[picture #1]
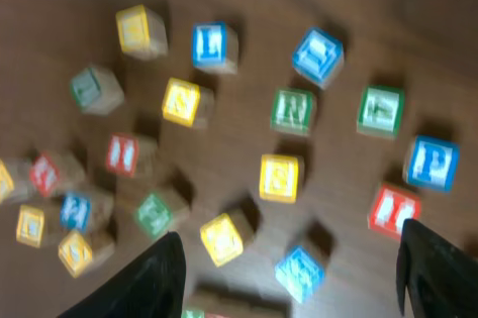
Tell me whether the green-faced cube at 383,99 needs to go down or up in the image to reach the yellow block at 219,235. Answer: Down
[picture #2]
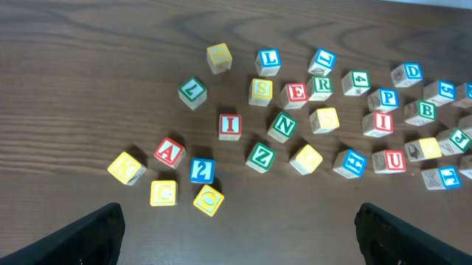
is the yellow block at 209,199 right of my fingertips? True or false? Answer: False
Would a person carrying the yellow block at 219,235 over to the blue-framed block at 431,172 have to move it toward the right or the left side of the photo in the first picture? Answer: Right
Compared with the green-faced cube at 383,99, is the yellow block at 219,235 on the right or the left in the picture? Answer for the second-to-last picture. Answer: Left
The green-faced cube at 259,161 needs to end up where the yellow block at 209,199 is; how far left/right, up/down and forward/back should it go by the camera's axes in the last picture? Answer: Left: 2.6 in / down: 1.8 in / back: 0.9 in
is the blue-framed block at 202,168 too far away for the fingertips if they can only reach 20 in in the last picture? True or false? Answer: False
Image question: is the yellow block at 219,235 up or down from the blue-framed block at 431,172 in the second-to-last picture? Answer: Down
